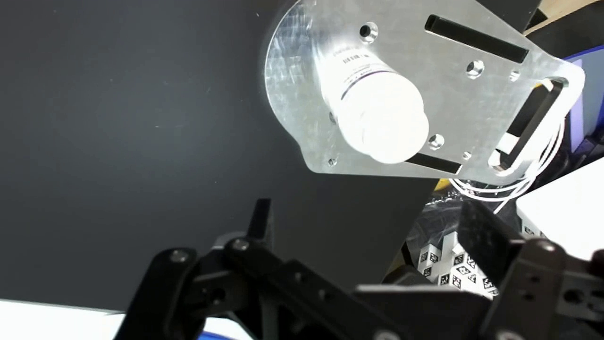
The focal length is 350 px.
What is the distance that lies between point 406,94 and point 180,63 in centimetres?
19.2

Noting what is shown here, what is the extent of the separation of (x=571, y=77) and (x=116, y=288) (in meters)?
0.514

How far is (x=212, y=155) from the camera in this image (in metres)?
0.333

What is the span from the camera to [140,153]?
323 millimetres

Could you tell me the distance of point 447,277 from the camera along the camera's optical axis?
659mm

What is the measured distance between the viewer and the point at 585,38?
546 millimetres

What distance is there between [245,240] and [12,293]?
42.6 centimetres

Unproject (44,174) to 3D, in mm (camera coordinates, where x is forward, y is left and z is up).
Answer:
(323, 242, -3)

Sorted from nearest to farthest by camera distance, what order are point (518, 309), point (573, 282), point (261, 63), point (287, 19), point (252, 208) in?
point (518, 309) < point (573, 282) < point (287, 19) < point (261, 63) < point (252, 208)

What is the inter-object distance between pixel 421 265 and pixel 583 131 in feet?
1.263

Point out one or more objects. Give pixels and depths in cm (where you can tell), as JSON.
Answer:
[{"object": "metal plate", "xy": [448, 98], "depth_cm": 30.4}, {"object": "white cable", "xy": [514, 189]}, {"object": "bottle", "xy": [377, 108], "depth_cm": 19.0}]

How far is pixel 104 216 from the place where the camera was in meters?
0.353

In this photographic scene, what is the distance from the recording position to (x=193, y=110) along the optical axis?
0.309 meters

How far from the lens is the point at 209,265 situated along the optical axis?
4.43 inches

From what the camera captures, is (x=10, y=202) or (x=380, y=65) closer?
(x=380, y=65)

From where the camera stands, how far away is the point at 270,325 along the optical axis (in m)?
0.098

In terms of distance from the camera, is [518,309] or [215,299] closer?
[518,309]

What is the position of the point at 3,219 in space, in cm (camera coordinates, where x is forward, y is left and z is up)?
(34.1, 29.6, -4.7)
